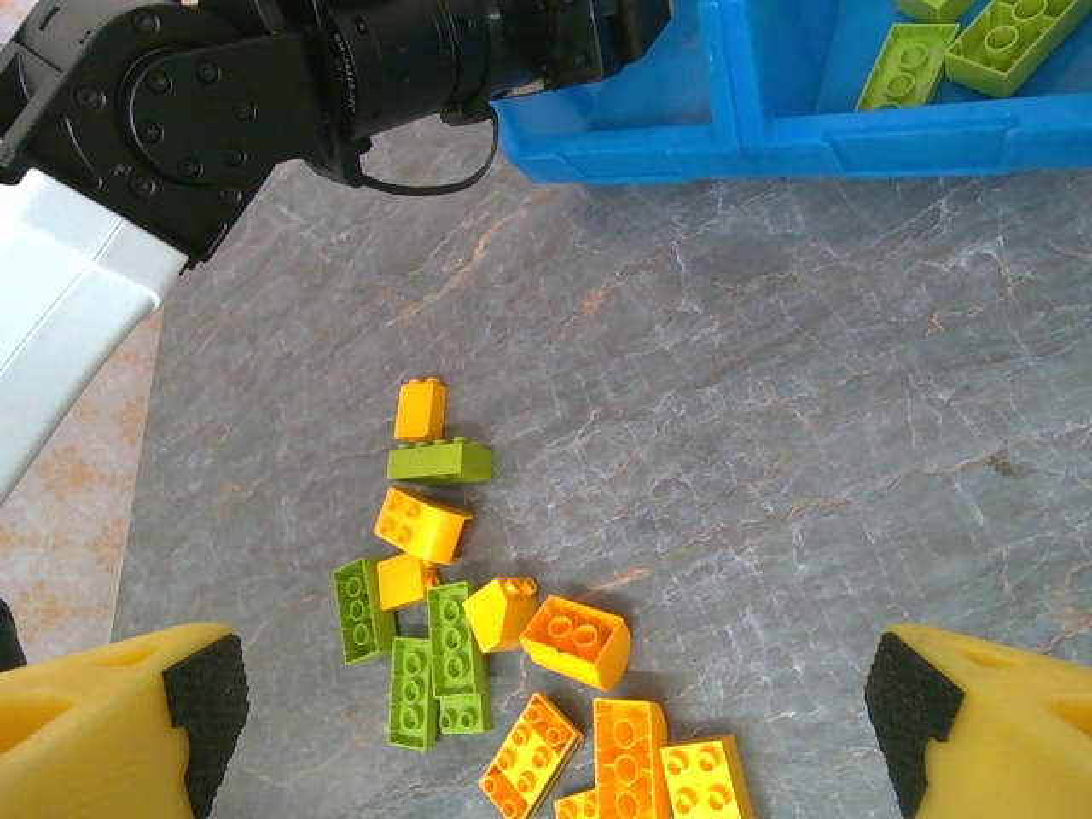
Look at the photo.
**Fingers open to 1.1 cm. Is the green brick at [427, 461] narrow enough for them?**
Nope.

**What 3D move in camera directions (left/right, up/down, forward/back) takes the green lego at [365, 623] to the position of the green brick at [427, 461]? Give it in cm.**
4.4 right, then 10.9 up, then 1.5 back

